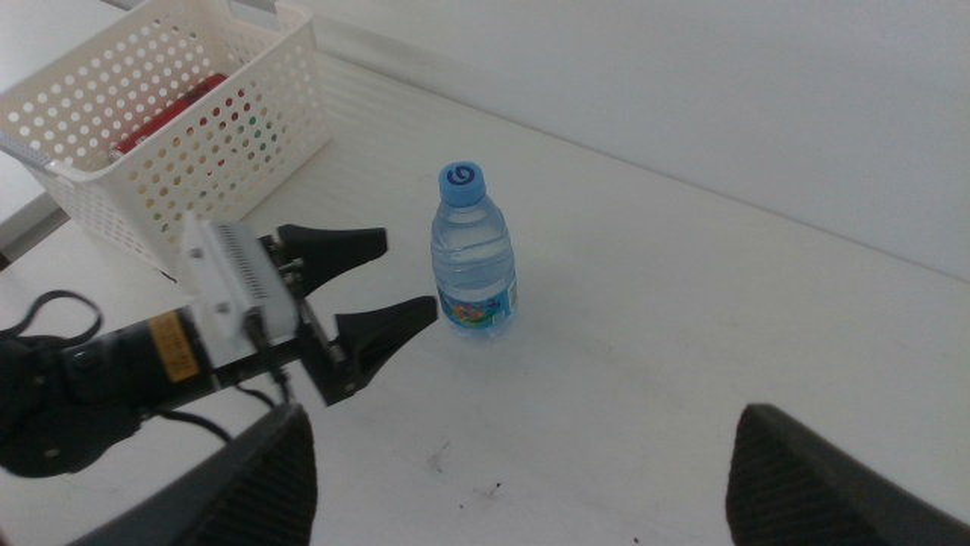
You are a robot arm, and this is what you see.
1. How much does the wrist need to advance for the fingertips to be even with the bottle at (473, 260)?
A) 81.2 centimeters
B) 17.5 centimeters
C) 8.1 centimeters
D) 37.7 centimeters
D)
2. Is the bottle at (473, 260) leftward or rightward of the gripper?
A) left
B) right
A)
